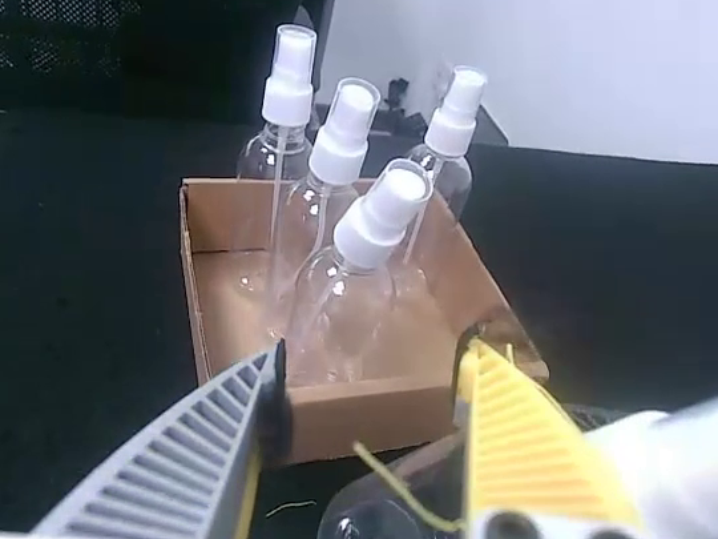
| point (149, 200) z-depth | 15.9 inches |
| depth to point (286, 0) | 24.2 inches |
| depth reading for point (210, 340) | 12.9 inches |
